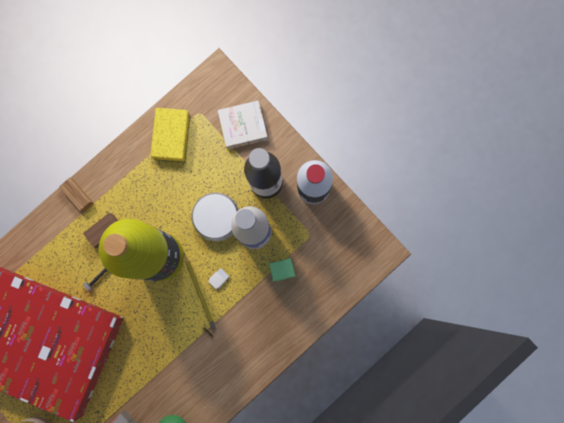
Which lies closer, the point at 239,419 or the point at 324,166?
the point at 324,166

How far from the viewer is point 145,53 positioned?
1992 millimetres

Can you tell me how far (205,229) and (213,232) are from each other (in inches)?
0.58

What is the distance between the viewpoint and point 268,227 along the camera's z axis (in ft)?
3.754

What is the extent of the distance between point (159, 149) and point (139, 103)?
0.775 m

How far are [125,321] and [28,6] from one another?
3.917 ft

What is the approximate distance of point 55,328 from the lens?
3.910 ft

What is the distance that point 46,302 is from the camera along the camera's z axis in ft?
3.929

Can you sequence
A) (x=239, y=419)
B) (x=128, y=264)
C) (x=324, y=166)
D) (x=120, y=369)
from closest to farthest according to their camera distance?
(x=128, y=264) → (x=324, y=166) → (x=120, y=369) → (x=239, y=419)

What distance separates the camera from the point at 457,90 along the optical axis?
6.419ft

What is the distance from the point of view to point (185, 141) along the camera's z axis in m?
1.260

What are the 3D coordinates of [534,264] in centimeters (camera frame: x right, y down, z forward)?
(68.8, 14.5, 189.4)

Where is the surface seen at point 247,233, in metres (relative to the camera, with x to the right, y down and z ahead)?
(-0.054, 0.035, 1.083)

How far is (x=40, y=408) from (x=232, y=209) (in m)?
0.489

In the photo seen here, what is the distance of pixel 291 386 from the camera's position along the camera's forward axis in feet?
6.140

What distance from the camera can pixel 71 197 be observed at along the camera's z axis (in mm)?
1251

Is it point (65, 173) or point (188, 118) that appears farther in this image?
point (65, 173)

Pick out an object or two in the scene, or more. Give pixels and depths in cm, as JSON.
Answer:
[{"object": "bottle", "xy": [264, 173], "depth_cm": 108.7}, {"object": "block", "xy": [282, 270], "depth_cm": 122.1}]
